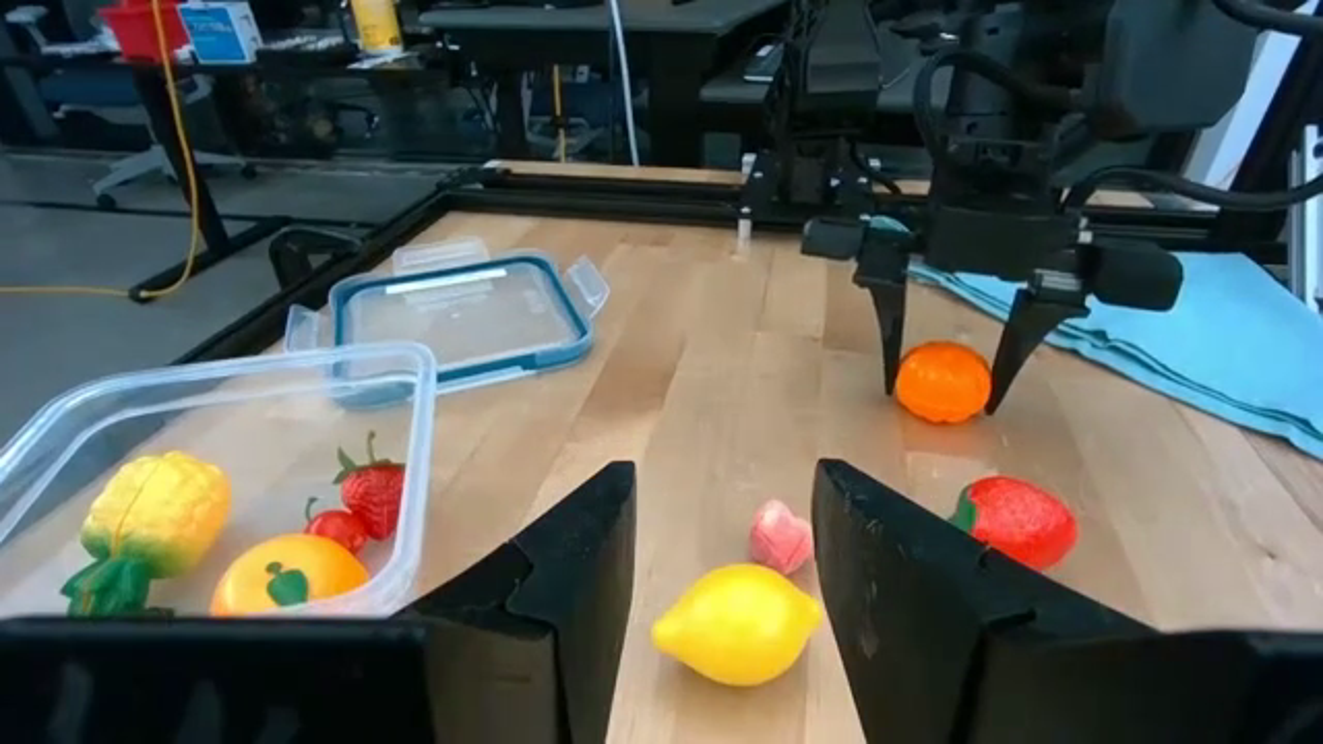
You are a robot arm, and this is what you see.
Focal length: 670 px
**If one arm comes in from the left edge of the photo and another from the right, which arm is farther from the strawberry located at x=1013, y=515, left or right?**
left

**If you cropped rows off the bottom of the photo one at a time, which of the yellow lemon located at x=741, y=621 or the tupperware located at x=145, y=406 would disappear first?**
the yellow lemon

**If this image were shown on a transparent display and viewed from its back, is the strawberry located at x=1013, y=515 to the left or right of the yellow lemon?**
left

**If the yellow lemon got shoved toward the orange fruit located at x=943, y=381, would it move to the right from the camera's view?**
yes

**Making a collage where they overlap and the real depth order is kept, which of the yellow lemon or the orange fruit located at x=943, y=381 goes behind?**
the orange fruit

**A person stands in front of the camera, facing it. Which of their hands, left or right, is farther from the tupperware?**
left

